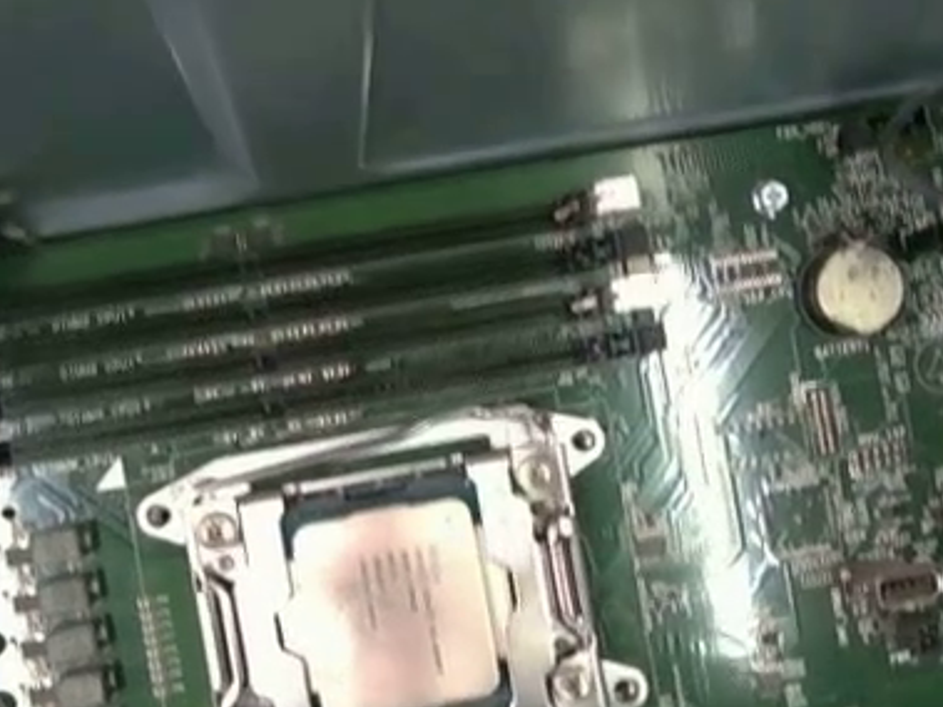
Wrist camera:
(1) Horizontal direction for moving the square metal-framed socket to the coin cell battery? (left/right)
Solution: right
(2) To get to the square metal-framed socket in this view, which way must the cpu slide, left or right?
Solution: left
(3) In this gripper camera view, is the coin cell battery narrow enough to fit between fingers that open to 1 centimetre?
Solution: Nope.
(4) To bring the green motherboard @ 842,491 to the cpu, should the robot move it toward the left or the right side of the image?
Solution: left
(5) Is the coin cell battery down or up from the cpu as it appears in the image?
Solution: up
